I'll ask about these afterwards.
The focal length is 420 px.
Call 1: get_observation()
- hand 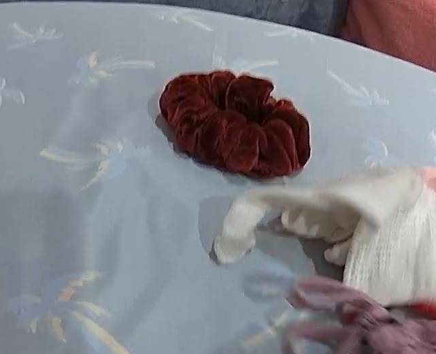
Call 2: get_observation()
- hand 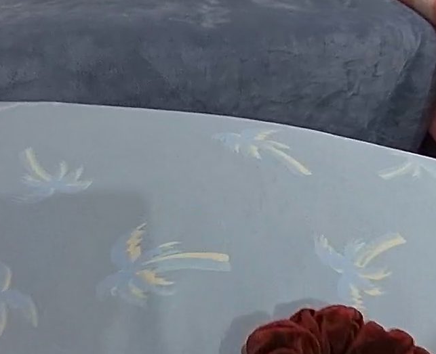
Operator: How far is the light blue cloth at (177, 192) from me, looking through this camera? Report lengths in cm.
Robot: 21.0 cm
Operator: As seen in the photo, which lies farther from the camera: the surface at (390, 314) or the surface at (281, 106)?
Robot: the surface at (281, 106)
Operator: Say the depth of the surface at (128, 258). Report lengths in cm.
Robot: 18.0 cm
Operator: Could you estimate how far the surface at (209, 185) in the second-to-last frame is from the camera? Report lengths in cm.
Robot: 21.1 cm
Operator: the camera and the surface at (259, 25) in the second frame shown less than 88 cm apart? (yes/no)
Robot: yes
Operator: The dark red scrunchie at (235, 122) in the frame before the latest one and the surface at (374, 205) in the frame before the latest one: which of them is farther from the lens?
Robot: the dark red scrunchie at (235, 122) in the frame before the latest one
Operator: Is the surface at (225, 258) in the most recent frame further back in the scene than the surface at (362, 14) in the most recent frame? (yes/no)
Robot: no
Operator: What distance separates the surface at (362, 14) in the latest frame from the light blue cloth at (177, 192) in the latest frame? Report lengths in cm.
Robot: 39.2 cm
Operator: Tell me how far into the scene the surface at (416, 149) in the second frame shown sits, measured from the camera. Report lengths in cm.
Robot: 59.2 cm
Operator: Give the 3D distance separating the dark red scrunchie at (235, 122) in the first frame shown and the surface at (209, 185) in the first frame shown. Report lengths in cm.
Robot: 3.4 cm
